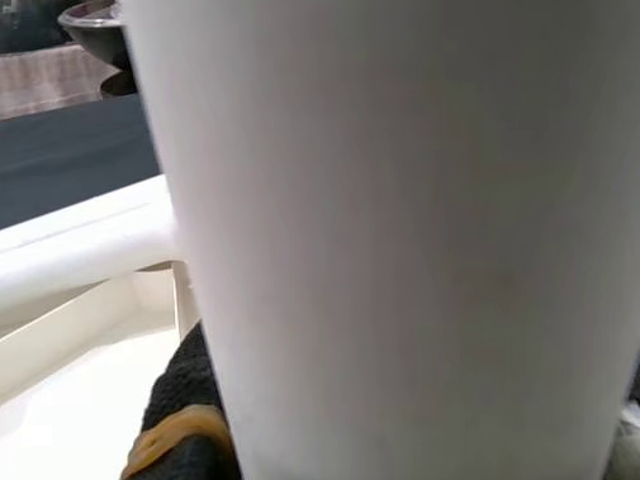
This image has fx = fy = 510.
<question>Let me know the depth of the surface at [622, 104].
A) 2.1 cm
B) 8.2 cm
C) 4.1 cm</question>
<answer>C)</answer>
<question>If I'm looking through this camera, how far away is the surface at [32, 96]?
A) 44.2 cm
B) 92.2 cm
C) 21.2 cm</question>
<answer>B)</answer>
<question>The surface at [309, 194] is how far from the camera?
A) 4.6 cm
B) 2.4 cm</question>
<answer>A)</answer>
